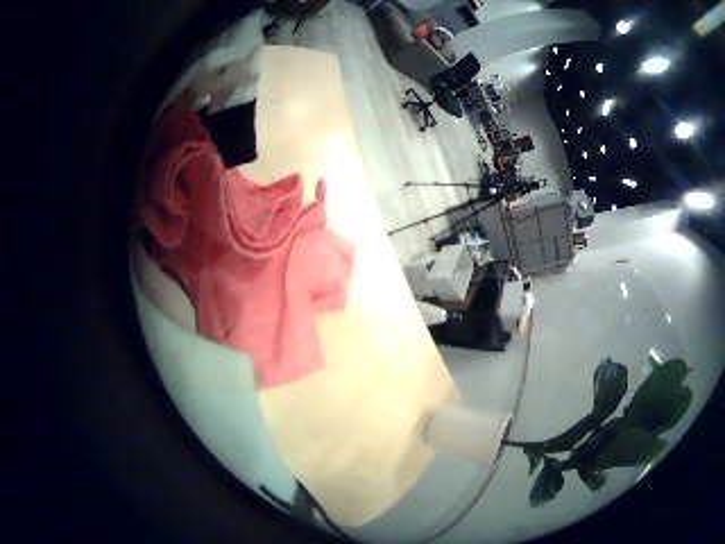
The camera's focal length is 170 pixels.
| pixel [433, 298] or pixel [313, 236] farther away | pixel [433, 298] |
| pixel [433, 193] or pixel [368, 347] farther away | pixel [433, 193] |
| pixel [318, 239] or pixel [535, 146] farther away | pixel [535, 146] |
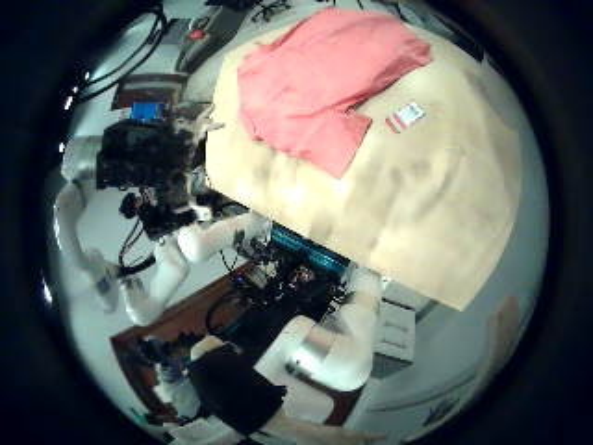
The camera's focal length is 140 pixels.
| pixel [336, 154] or pixel [380, 130] farther away | pixel [336, 154] |
| pixel [388, 134] or pixel [293, 132] farther away | pixel [293, 132] |
| pixel [388, 240] or pixel [234, 175] farther away | pixel [234, 175] |
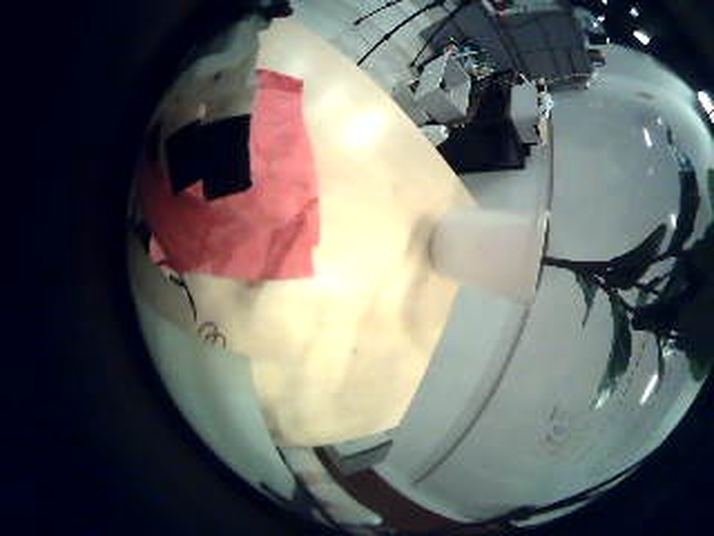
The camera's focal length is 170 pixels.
| pixel [364, 139] or pixel [440, 179] farther away | pixel [440, 179] |
| pixel [563, 300] or pixel [355, 231] farther away | pixel [563, 300] |
| pixel [527, 273] or pixel [433, 264] farther away | pixel [433, 264] |
